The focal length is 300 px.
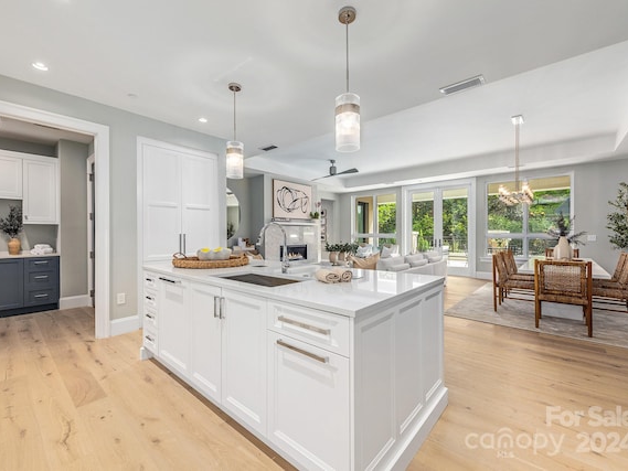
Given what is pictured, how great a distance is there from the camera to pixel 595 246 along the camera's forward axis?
6.17 metres

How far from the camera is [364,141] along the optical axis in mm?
5515

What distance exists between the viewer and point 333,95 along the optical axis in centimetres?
309

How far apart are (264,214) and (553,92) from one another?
5545 millimetres

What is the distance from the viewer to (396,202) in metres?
9.03

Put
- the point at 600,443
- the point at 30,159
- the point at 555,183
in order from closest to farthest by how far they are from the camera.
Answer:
the point at 600,443 → the point at 30,159 → the point at 555,183

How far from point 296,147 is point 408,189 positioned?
163 inches

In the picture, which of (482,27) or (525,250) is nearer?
(482,27)

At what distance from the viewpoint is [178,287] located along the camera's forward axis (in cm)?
213

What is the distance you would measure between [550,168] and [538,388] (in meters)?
6.31

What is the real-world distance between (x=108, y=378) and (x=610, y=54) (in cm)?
519

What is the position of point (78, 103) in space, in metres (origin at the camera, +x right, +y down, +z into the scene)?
(-2.46, -1.38, 3.03)

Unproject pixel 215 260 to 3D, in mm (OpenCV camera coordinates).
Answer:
(-818, 211, 2433)

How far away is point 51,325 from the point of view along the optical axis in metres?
3.58

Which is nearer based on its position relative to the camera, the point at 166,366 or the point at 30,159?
the point at 166,366

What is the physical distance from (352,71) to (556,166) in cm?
627

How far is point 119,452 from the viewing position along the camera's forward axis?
5.02ft

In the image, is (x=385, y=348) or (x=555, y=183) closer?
(x=385, y=348)

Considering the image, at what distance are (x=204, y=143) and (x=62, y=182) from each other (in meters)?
2.34

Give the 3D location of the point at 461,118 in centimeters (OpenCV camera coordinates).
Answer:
(215, -171, 438)

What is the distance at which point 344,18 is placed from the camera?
1.92 m

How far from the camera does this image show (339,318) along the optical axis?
116 centimetres

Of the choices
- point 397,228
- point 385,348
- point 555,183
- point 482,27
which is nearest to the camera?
point 385,348
